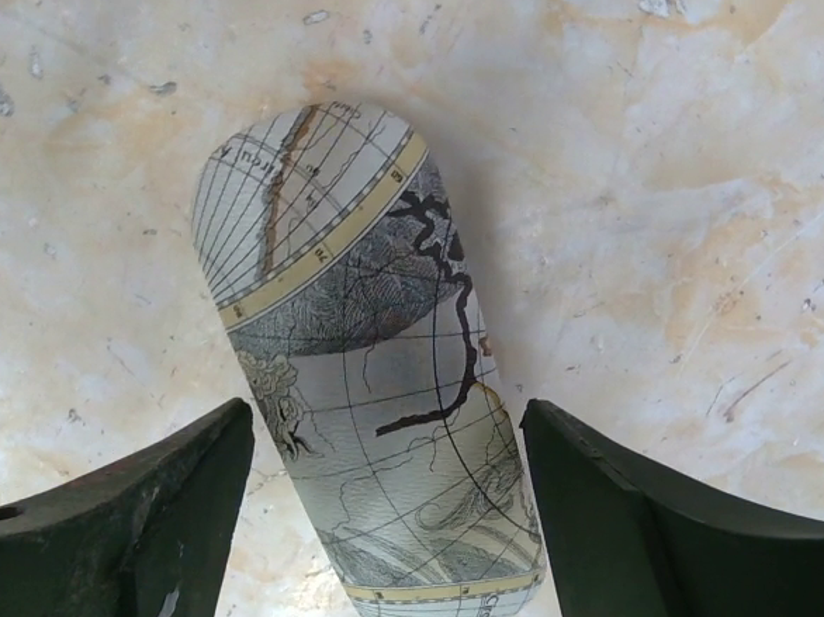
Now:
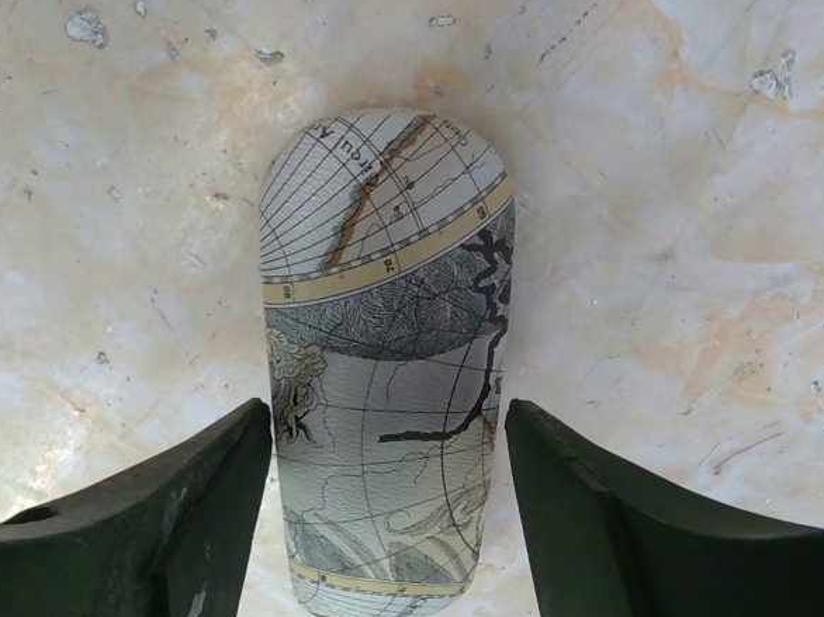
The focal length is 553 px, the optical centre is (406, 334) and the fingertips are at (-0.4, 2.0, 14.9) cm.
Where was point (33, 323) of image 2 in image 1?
[2, 394]
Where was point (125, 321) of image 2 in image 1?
[87, 374]
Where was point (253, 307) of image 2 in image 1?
[205, 334]
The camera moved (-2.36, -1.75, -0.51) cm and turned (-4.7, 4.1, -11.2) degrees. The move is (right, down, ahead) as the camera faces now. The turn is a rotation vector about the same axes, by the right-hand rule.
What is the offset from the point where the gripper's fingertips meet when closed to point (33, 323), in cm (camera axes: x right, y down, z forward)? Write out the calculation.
Match in image 1: (2, 394)
Lens distortion: small
With the camera's turn undone = (2, 394) rotated by (4.7, -4.1, 11.2) degrees = (-62, 263)
Shift in x = -62 - 33 = -95 px
Pixels from centre = -62 - 406 = -468 px
Depth = (focal length × move right - pixels from centre × move ahead) / shift = (553 × (-2.36) - (-468) × (-0.51)) / (-95) = (-1305.08 - 238.68) / (-95) = -1543.76 / (-95) = 16.3 cm
Right of the camera ≈ -11.2 cm
Down from the camera ≈ -0.3 cm
Offset = (right, down, depth) - fingertips = (-11.2, -0.3, 16.3) - (-0.4, 2.0, 14.9) = (-10.8, -2.3, 1.4) cm
Between the fingers? no
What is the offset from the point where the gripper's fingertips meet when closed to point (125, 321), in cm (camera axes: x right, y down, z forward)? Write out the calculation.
Match in image 1: (87, 374)
Lens distortion: small
With the camera's turn undone = (87, 374) rotated by (4.7, -4.1, 11.2) degrees = (34, 260)
Shift in x = 34 - 125 = -91 px
Pixels from centre = 34 - 406 = -372 px
Depth = (focal length × move right - pixels from centre × move ahead) / shift = (553 × (-2.36) - (-372) × (-0.51)) / (-91) = (-1305.08 - 189.72) / (-91) = -1494.8 / (-91) = 16.4 cm
Right of the camera = (x - centre x) × depth / focal length = (125 - 406) × 16.4 / 553 = -8.3 cm
Down from the camera = (y - centre y) × depth / focal length = (321 - 334) × 16.4 / 553 = -0.4 cm
Offset = (right, down, depth) - fingertips = (-8.3, -0.4, 16.4) - (-0.4, 2.0, 14.9) = (-7.9, -2.4, 1.5) cm
Between the fingers? no
